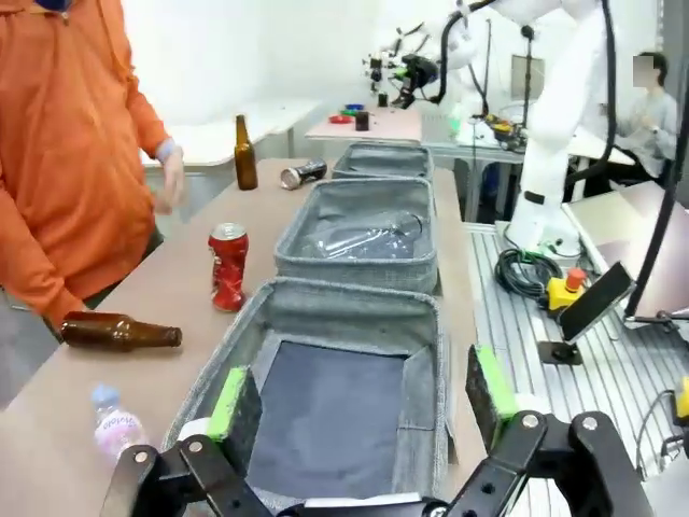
| the brown bottle at (244, 158) compared to the red can, nearer | red can |
| longest extent of the red can (mm) | 126 |
